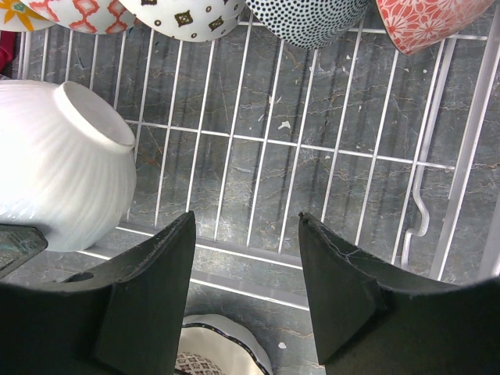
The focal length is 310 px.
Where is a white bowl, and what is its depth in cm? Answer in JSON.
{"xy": [68, 168], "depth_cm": 16.0}
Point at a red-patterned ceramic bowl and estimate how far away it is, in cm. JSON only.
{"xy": [416, 23], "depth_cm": 14.6}
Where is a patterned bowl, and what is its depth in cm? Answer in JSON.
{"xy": [83, 16], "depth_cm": 20.4}
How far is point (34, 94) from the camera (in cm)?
16.5
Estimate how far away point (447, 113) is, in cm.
24.0
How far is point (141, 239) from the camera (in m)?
0.308
